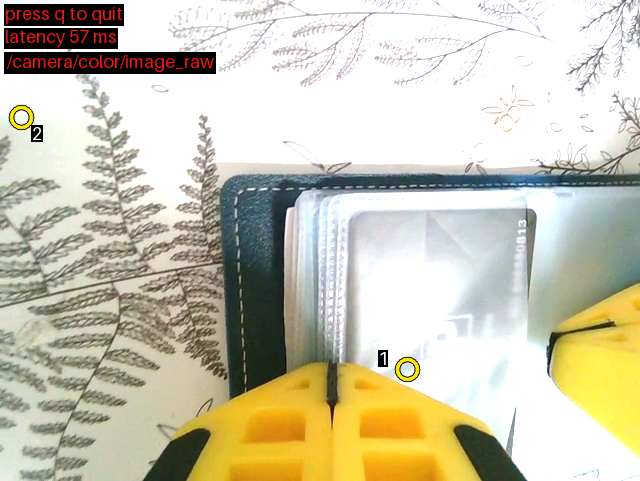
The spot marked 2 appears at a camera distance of 0.075 m.
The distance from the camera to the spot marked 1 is 0.102 m.
